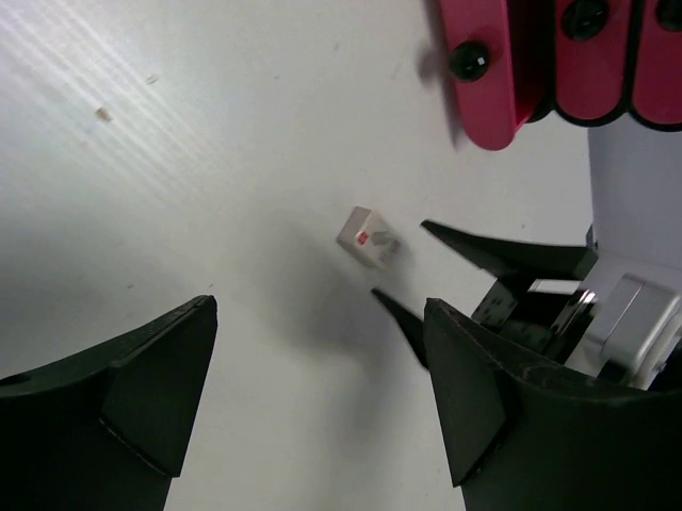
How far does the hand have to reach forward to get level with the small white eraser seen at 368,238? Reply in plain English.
137 millimetres.
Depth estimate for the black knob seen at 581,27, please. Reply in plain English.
Maybe 301 millimetres.
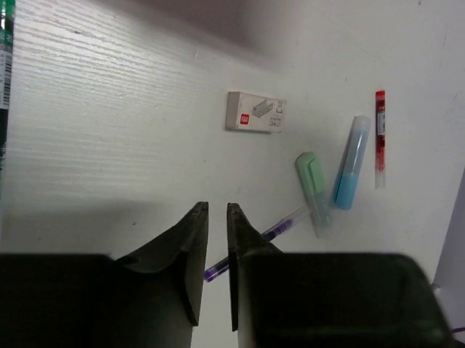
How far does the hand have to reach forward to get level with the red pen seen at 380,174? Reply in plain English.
184 millimetres.
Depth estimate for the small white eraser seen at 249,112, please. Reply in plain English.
Maybe 238 millimetres.
